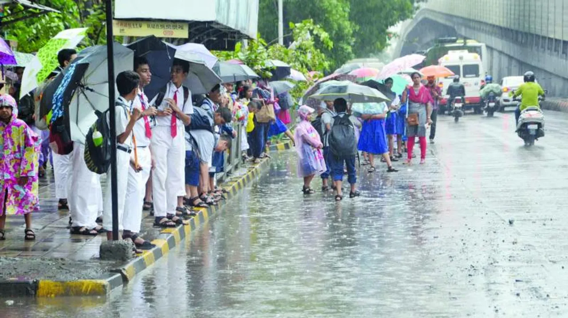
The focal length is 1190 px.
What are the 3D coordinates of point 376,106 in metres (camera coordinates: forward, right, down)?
(21.69, 1.68, -0.96)

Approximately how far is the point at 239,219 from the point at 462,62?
37.0 m

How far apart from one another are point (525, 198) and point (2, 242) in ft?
24.2

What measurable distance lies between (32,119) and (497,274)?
27.3 ft

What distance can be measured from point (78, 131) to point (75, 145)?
1344 millimetres

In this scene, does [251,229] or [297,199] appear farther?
[297,199]

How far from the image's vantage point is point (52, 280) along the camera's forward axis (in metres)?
9.69

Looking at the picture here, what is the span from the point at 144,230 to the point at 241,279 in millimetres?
3060

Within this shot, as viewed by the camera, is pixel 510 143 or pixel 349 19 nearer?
pixel 510 143

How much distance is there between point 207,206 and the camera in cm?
1555

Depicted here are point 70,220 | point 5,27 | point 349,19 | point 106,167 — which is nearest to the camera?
point 106,167

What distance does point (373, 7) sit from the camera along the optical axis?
178ft

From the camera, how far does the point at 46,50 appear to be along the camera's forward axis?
11.7 meters

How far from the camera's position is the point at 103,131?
11195mm

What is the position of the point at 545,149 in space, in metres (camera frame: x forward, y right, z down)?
(25.39, 5.59, -0.21)

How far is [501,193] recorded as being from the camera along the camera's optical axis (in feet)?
55.3

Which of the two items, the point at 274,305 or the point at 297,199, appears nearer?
the point at 274,305

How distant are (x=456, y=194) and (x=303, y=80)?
46.0 ft

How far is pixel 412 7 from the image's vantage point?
5731cm

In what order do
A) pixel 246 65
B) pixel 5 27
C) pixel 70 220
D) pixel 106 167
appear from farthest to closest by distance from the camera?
pixel 246 65
pixel 5 27
pixel 70 220
pixel 106 167

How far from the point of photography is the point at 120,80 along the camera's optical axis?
1136cm

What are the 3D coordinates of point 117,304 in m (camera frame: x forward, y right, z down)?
(9.16, -1.29, 1.13)

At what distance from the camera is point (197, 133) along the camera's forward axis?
50.0ft
